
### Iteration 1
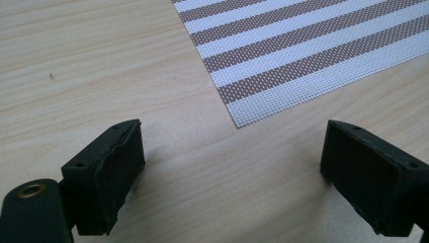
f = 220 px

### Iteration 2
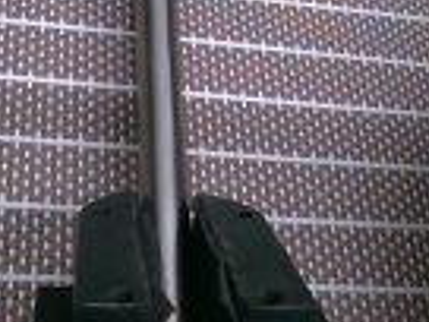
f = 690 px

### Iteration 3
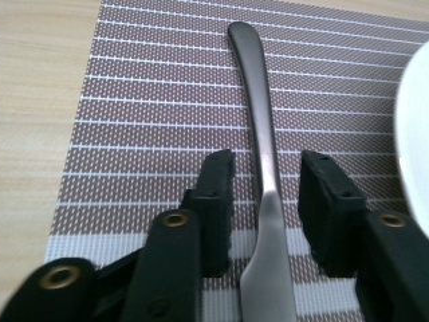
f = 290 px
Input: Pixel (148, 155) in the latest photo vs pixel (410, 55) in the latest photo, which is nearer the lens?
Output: Pixel (148, 155) in the latest photo

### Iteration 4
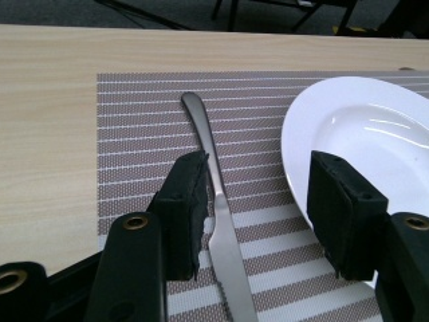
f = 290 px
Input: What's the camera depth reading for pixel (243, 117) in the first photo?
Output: 11.3 cm
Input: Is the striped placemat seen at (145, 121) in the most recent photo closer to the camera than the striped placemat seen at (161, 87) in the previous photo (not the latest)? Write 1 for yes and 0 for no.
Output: 0
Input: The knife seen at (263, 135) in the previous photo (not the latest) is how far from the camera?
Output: 13.7 cm
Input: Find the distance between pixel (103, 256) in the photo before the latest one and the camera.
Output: 11.3 cm
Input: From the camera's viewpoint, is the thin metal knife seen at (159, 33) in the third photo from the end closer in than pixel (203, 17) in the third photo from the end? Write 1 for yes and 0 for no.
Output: 1
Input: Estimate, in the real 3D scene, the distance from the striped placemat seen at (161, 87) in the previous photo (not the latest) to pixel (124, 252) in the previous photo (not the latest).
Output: 8.0 cm
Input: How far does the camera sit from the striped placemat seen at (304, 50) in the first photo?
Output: 13.5 cm
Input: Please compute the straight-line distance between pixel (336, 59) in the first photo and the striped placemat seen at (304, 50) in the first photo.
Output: 2.0 cm
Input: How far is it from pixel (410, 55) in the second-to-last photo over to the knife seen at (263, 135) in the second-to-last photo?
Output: 13.4 cm
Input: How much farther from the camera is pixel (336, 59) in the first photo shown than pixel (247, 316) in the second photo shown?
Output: 5.8 cm
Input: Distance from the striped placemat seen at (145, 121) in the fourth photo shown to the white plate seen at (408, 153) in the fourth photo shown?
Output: 24.7 cm
